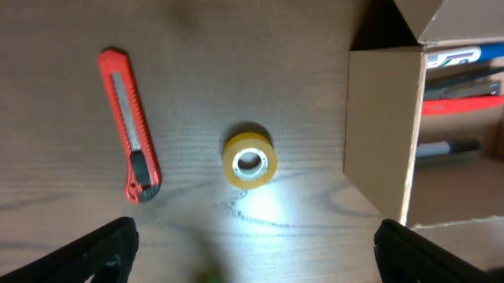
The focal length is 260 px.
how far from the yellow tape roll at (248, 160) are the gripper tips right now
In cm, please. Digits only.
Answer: 17.6
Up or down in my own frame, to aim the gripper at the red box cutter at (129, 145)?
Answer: down
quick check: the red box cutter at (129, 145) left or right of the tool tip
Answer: left
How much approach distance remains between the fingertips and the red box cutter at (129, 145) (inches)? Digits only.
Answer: 5.7
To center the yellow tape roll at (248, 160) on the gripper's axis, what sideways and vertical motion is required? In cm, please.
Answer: 0.6 left, 6.5 down
